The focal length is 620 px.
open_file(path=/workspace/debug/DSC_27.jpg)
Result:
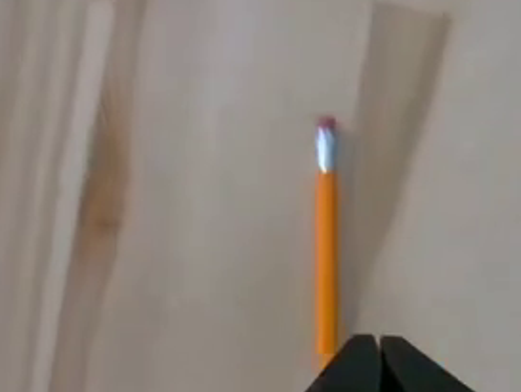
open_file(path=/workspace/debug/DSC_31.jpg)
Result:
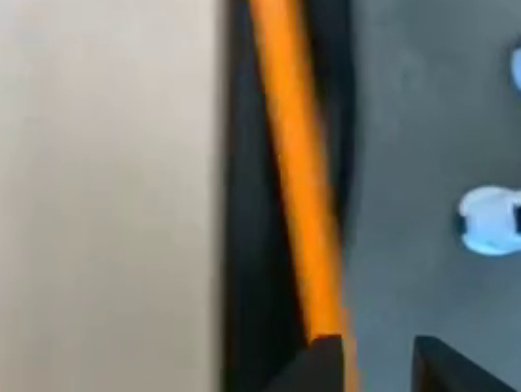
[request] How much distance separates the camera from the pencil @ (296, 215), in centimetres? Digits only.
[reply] 12.6
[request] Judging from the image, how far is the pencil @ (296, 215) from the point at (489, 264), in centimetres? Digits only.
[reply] 95.2
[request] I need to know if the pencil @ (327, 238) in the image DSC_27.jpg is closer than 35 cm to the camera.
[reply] Yes.
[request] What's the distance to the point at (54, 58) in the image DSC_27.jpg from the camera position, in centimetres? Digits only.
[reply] 24.6
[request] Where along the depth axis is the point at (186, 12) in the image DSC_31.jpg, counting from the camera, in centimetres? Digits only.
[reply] 13.2
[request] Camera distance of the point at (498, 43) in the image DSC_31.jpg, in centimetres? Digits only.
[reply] 102.0
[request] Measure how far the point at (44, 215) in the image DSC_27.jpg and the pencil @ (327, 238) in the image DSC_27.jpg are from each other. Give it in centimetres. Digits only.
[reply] 10.6
